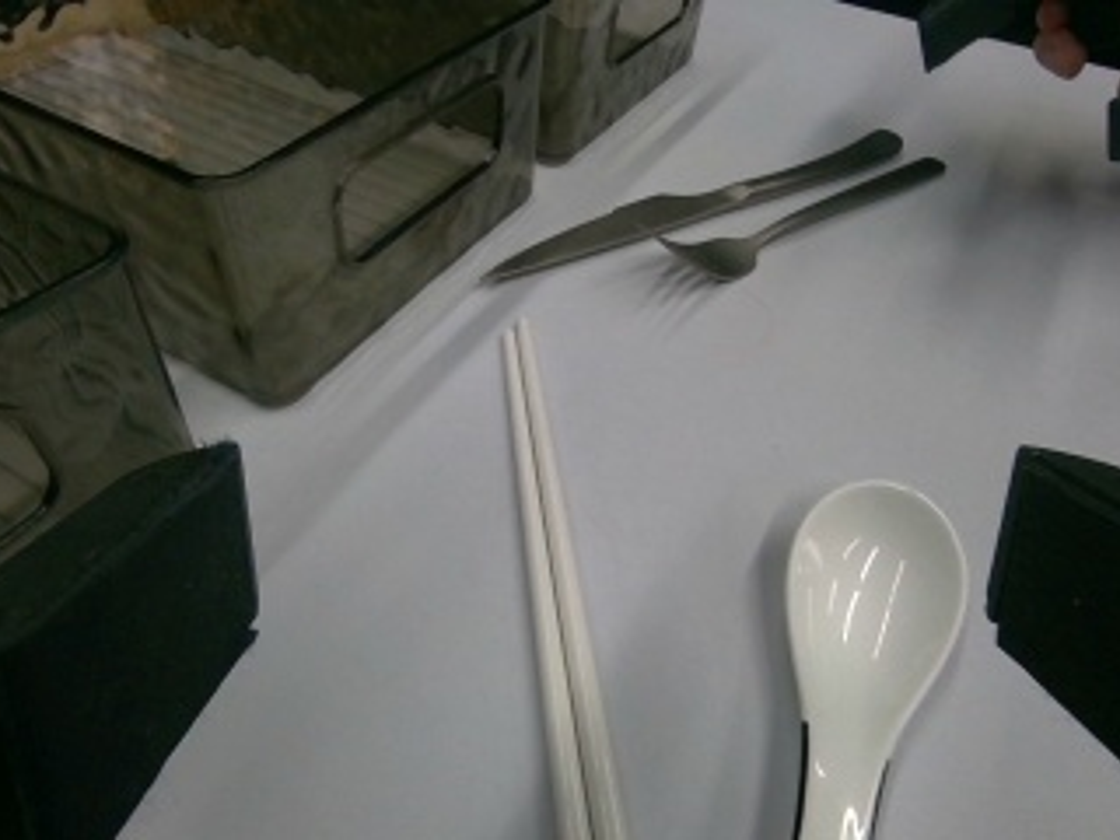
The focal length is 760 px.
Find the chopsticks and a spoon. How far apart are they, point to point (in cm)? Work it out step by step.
Chopsticks: at (558, 596), depth ≈ 19.5 cm
Spoon: at (866, 614), depth ≈ 19.5 cm
Difference in the image plane ≈ 8.0 cm
Depth difference = 19.5 − 19.5 = 0.0 cm
Total distance = √(difference in the image plane² + depth difference²) = √(8.0² + 0.0²) = 8.0 cm
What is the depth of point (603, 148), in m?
0.343
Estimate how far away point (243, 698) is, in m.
0.172
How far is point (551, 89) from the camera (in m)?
0.304
